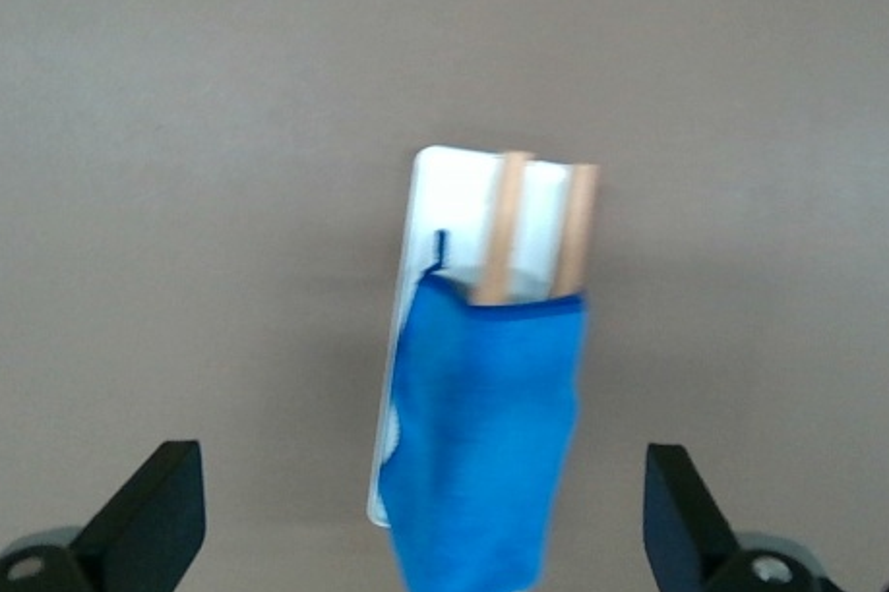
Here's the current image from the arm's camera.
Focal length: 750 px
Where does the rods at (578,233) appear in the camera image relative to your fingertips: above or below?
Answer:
above
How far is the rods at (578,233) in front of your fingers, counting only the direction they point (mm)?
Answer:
222 millimetres
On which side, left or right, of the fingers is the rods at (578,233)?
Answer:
right
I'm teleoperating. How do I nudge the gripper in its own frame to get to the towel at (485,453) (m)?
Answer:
right 0.017 metres, down 0.071 metres and forward 0.183 metres
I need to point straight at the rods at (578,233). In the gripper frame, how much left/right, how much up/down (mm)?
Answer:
right 64 millimetres and up 29 millimetres
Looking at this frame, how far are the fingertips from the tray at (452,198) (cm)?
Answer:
32.2 centimetres
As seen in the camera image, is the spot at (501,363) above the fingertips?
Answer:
yes
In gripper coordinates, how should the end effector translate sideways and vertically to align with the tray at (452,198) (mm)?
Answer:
left 2 millimetres and up 39 millimetres
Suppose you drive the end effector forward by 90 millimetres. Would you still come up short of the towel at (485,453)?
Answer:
yes
